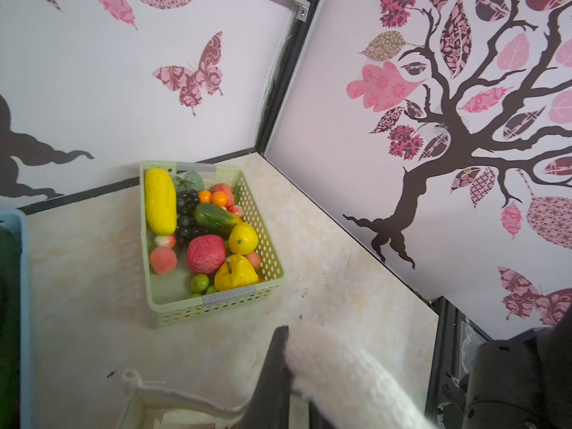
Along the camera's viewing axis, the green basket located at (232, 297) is 363 mm out.
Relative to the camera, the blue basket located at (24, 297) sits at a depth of 276 mm.
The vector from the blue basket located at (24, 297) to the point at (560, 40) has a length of 859 mm.
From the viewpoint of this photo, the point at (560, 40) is 388 mm away.
